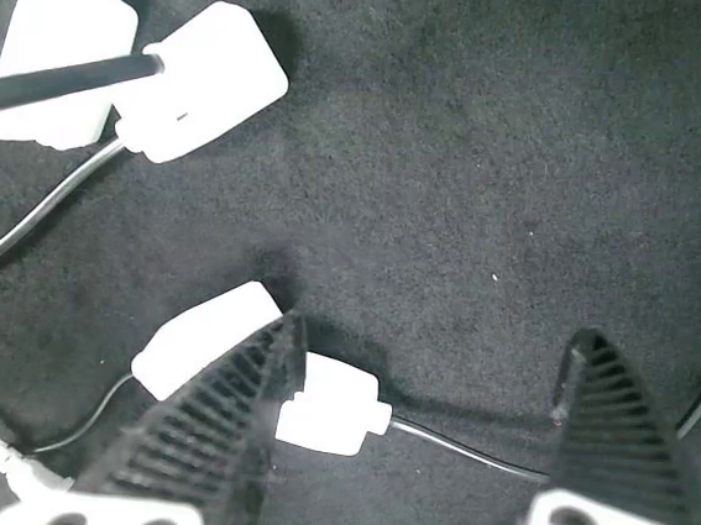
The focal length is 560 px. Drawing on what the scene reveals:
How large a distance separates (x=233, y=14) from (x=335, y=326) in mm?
107

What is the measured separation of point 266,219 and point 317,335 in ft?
0.153

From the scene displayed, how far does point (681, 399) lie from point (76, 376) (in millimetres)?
226

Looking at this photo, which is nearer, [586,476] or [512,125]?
[586,476]

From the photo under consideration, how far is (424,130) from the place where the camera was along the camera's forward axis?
17.6 cm

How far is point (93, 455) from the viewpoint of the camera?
0.238m

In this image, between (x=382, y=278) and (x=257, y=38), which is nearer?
(x=257, y=38)

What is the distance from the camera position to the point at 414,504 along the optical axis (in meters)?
0.225

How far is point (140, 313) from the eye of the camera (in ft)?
0.693

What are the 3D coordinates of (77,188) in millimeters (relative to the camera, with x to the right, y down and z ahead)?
(-96, -26, 197)

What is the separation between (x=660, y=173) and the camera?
17.1 cm

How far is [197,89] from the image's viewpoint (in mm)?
166

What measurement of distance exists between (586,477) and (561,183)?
11.2 centimetres

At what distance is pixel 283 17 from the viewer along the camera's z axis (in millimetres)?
169

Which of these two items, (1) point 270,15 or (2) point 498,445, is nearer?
(1) point 270,15

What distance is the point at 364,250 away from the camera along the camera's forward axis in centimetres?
19.2

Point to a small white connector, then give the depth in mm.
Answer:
(329, 416), 192 mm

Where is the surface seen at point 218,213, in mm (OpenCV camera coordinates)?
(-46, -17, 194)
